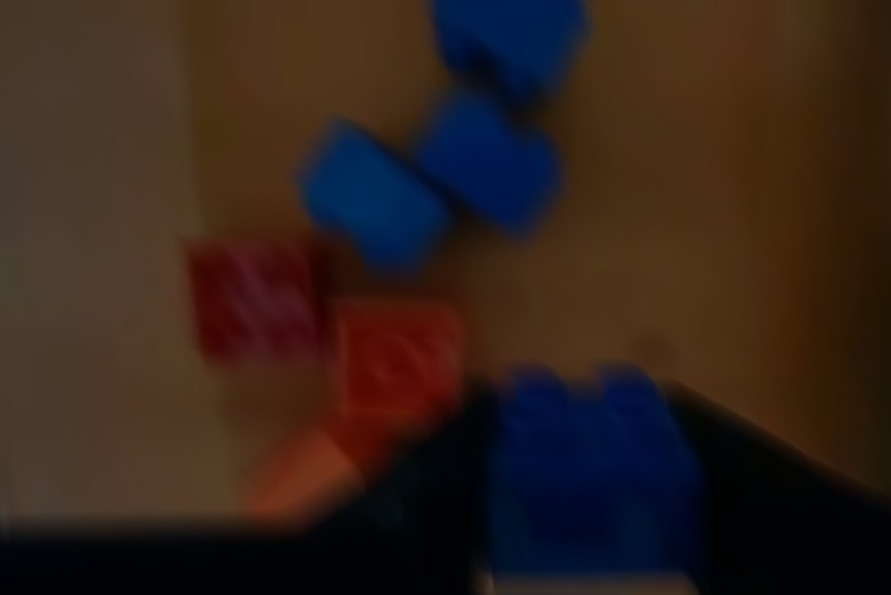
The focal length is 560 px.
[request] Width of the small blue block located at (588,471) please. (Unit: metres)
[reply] around 0.03 metres
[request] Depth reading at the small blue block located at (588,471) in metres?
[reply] around 0.08 metres
